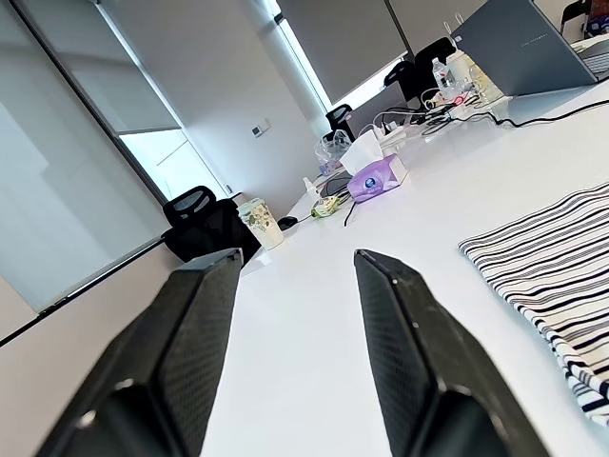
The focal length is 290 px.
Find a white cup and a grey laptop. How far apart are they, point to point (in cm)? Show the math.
White cup: at (254, 213), depth ~ 81.7 cm
Grey laptop: at (508, 37), depth ~ 58.4 cm
Offset in the image plane ~ 65.5 cm
Depth offset = 81.7 - 58.4 = 23.3 cm
Total distance = sqrt(offset in the image plane**2 + depth offset**2) = sqrt(65.5**2 + 23.3**2) = 69.5 cm
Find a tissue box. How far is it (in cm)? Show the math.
Pixel: (383, 175)
Opposite edges: (349, 191), (403, 166)
Span in the image = sqrt((403 - 349)**2 + (191 - 166)**2) = 60 px
Actual span ~ 14.5 cm
Distance from the camera = focal length * actual span / span in the image = 290 * 14.5 / 60 = 70.1 cm
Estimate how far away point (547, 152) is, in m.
0.415
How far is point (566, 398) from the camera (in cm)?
16.9
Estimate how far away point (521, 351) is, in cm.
20.5
